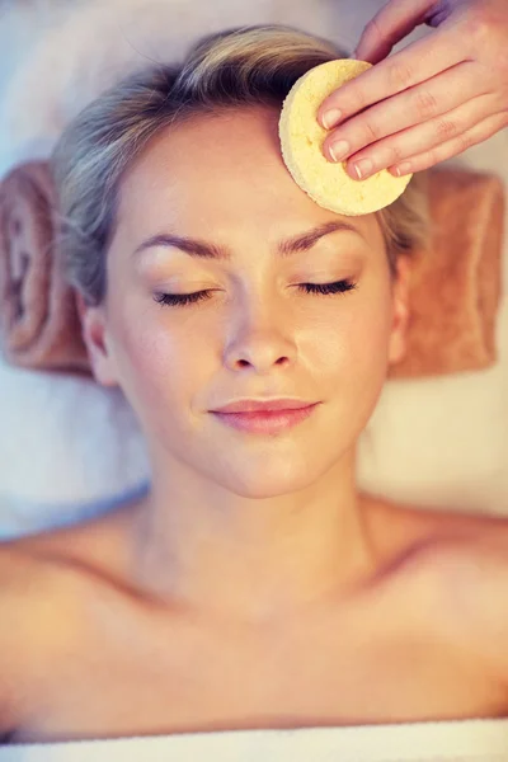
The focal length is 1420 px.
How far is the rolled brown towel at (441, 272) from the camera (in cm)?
75.2
